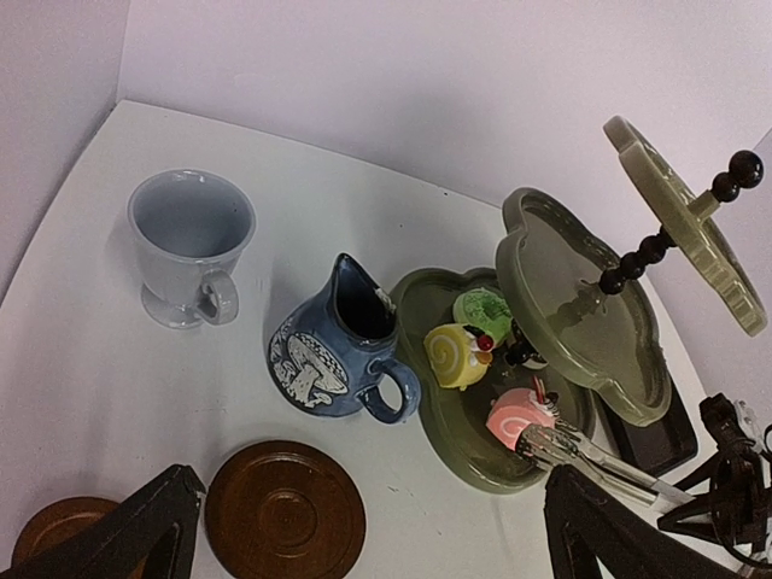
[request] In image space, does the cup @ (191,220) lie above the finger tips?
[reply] yes
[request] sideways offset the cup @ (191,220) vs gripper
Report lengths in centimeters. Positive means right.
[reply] -13.7
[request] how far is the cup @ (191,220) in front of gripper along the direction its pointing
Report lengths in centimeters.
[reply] 21.5
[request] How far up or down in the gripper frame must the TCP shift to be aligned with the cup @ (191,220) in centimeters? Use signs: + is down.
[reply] -0.8
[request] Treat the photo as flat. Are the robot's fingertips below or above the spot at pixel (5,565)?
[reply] above
